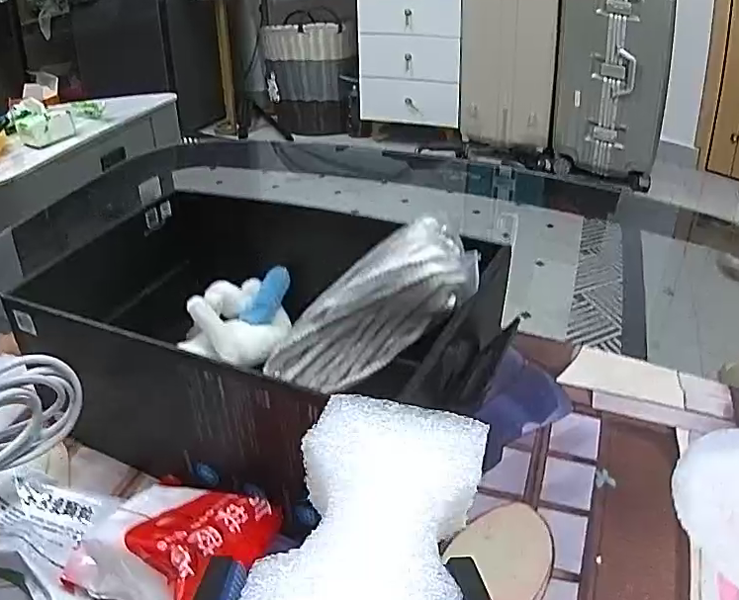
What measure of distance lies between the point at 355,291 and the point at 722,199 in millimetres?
2112

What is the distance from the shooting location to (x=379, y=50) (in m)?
1.940

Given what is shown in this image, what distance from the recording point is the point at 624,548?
0.201 metres

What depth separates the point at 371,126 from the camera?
7.040 feet

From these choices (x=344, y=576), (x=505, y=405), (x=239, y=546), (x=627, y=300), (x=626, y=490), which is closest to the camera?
(x=344, y=576)

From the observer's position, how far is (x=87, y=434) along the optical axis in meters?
0.235

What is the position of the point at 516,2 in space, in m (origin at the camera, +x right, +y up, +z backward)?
(0.451, 0.941, -1.686)

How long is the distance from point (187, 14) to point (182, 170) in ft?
5.943

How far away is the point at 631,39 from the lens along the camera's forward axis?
158.8cm

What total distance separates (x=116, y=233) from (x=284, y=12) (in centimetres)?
243.7

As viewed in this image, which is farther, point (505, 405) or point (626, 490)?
point (505, 405)

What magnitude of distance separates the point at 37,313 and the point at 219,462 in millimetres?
91

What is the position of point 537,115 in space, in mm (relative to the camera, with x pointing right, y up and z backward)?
(537, 614, -1857)

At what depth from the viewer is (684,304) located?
0.383 metres

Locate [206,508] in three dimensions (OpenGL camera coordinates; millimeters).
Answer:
(-51, -64, -178)

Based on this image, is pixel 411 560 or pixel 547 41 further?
pixel 547 41

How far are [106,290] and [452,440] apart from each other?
209mm

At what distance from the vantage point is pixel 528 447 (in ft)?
0.813

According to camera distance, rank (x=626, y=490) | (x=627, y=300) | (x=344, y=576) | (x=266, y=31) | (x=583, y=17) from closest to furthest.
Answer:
1. (x=344, y=576)
2. (x=626, y=490)
3. (x=627, y=300)
4. (x=583, y=17)
5. (x=266, y=31)

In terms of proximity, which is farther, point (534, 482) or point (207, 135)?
point (207, 135)

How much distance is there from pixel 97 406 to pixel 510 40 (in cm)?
185.1

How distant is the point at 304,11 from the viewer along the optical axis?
2.353m

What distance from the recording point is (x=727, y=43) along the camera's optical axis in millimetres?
1856
